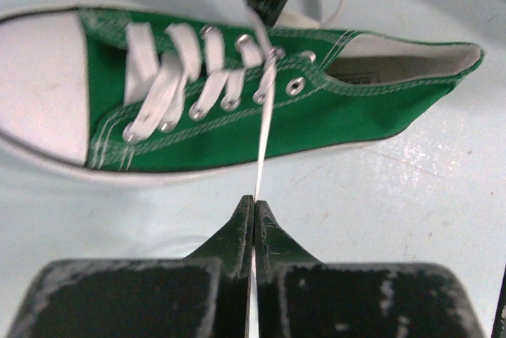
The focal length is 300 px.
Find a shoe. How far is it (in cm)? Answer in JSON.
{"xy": [121, 94], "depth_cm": 14.7}
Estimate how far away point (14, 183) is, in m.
0.17
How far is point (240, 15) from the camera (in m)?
0.20
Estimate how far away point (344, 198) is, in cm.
22.6
